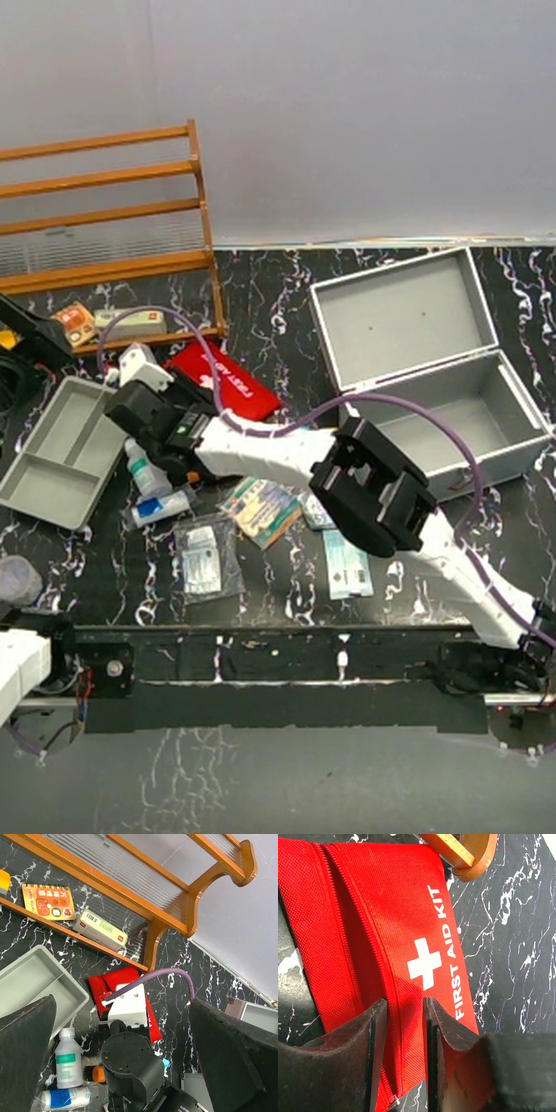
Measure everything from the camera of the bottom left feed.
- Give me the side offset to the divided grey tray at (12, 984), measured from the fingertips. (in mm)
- Best guess: 201 mm left.
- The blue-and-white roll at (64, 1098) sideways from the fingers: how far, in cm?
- I'd say 9.6 cm left.
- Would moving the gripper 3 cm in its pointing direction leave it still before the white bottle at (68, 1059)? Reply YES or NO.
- YES
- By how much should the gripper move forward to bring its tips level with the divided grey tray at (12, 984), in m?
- The divided grey tray at (12, 984) is 0.167 m ahead.
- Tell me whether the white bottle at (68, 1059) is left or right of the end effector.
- Confirmed: left.
